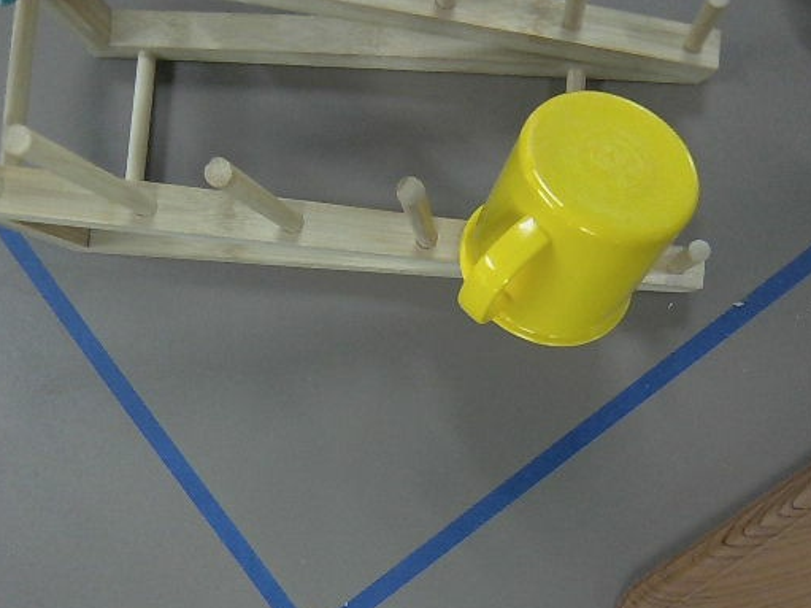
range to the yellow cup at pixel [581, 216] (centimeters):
24.1
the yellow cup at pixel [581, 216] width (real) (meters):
0.063
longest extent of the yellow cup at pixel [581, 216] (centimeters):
9.4
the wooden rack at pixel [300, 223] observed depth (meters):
0.299
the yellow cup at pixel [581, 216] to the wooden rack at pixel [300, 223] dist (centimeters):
11.6
